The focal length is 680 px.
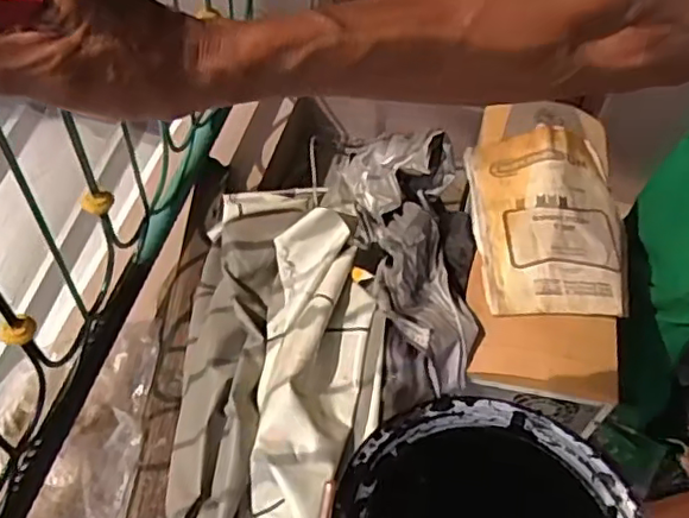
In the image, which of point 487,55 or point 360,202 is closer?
point 487,55

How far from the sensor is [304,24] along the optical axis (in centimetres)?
30.2

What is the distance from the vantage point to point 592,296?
84.2cm

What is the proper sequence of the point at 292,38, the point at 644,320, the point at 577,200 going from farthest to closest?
the point at 644,320, the point at 577,200, the point at 292,38

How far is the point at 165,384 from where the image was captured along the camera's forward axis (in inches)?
41.40

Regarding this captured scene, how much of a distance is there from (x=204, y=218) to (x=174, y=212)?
6.5 cm

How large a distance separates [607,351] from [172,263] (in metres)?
0.719

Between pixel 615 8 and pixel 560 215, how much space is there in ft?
1.942

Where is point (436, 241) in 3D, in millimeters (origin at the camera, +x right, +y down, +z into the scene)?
(122, -23, 902)

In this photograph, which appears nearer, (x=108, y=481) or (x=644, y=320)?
(x=108, y=481)

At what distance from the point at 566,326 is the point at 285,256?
39.7 cm

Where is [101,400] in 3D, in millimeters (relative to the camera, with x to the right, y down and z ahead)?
(-373, 218, 1050)

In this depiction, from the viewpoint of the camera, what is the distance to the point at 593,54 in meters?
0.345

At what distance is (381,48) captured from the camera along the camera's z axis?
0.311 meters

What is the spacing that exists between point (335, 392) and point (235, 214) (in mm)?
342

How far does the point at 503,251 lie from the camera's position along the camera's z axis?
0.868m

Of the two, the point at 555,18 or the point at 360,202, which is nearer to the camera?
the point at 555,18

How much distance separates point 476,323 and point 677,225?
0.562 m

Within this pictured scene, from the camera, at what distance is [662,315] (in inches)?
38.43

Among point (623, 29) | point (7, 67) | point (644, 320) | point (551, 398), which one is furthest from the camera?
point (644, 320)

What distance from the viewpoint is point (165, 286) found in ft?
3.833

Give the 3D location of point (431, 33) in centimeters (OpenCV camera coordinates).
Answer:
(4.1, -10.5, 31.7)

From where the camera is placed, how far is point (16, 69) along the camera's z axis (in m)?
0.240
